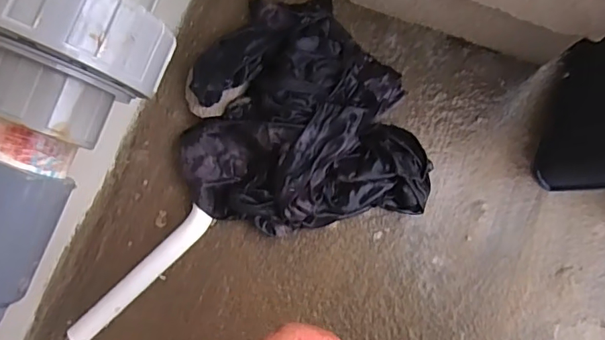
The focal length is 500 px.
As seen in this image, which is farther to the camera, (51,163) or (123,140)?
(123,140)

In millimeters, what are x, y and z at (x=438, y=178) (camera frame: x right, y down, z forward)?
(124, 7, 459)

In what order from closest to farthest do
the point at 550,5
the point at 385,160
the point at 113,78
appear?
the point at 113,78 → the point at 550,5 → the point at 385,160

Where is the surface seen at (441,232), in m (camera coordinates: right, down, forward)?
(0.125, 0.056, 0.456)

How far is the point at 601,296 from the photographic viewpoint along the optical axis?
449 mm

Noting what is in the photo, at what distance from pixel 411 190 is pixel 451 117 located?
84 mm

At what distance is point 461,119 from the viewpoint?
0.464 metres

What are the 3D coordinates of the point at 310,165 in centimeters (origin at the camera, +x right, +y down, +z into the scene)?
(0.7, -0.3, 42.9)

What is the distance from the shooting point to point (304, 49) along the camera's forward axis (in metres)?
0.414

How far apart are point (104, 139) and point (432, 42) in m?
0.310

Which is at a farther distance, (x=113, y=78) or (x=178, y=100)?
(x=178, y=100)

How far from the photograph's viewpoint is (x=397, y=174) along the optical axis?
433mm

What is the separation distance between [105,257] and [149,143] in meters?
0.114

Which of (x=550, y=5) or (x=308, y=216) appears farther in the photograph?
(x=308, y=216)

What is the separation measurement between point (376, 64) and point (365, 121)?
62mm

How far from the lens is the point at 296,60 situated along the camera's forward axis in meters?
0.407

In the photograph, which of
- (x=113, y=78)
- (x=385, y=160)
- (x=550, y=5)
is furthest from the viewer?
(x=385, y=160)

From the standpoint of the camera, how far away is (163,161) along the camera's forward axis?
477 millimetres

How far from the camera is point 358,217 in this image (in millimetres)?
459

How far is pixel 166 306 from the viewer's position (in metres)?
0.461

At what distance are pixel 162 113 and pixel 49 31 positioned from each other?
1.073ft

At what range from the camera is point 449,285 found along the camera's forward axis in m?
0.453

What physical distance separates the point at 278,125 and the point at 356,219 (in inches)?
4.44
